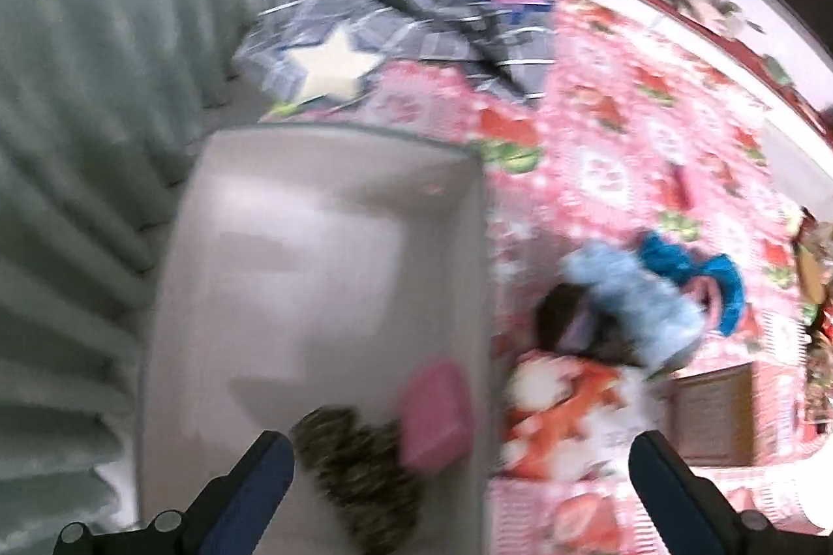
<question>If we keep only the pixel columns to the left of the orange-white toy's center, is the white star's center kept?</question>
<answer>Yes.</answer>
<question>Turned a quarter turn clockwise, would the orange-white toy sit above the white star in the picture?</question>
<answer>No.</answer>
